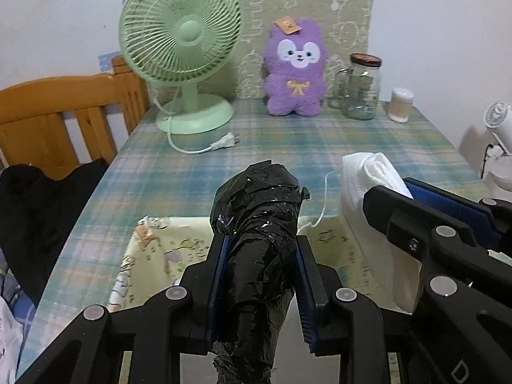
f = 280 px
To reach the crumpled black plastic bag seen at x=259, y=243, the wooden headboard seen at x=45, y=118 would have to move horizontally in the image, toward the right.
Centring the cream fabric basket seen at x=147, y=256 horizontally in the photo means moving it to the right.
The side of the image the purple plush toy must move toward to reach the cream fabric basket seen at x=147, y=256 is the left.
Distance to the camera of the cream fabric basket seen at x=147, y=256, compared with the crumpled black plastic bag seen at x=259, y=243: farther.
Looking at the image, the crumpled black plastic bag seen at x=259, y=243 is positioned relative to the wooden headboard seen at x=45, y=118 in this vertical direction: down.
